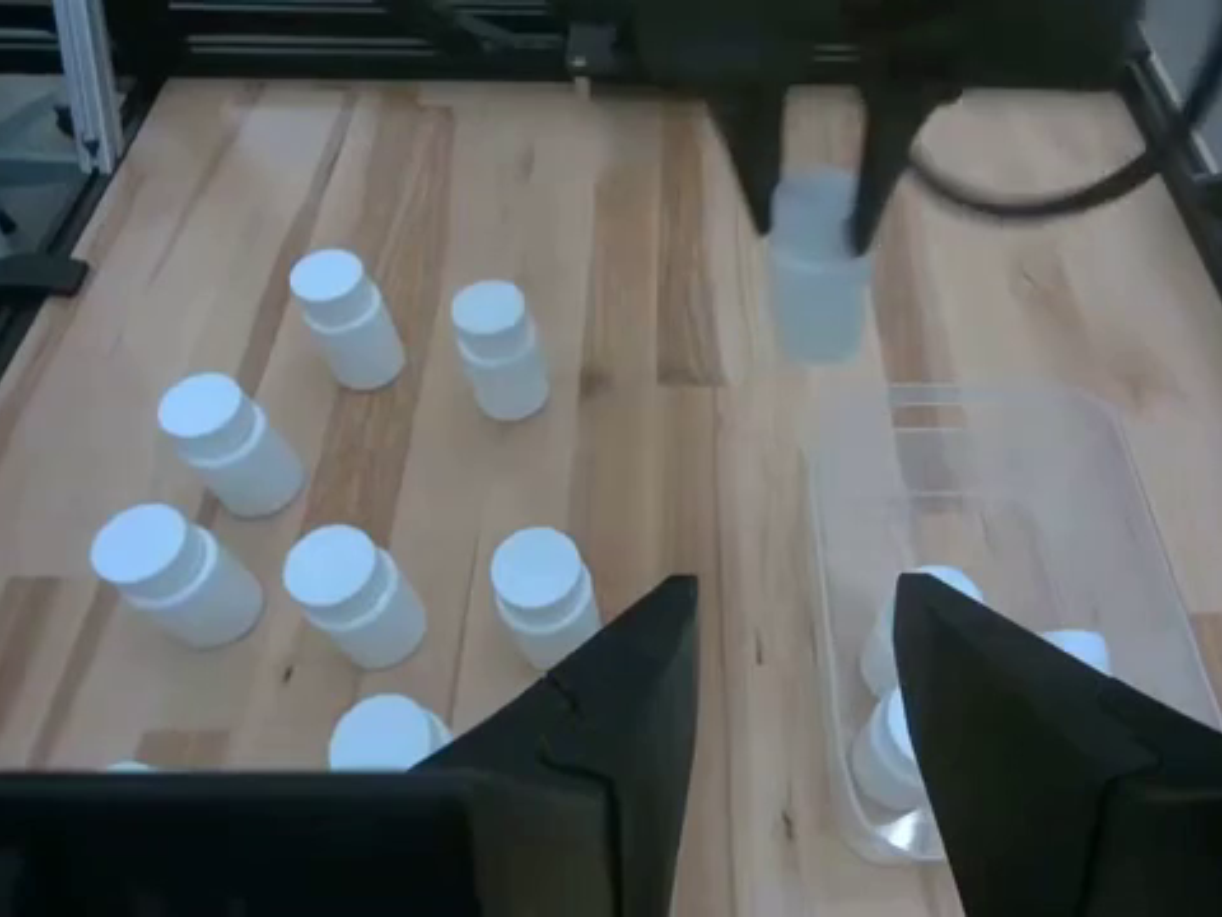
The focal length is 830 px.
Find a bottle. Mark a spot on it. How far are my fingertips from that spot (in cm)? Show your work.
Where the fingertips would meet: at (800, 604), depth ≈ 10.9 cm
Bottle: at (161, 559), depth ≈ 32.6 cm
Forward = object depth - fingertip depth = 32.6 - 10.9 = 21.7 cm
Right of the fingertips ≈ -23.3 cm
Down from the fingertips ≈ 2.0 cm
Distance = sqrt(forward^2 + right^2 + down^2) = sqrt(21.7^2 + (-23.3)^2 + 2.0^2) = 31.9 cm
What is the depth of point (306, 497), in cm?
42.3
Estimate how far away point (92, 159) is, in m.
0.548
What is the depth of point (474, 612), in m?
0.393
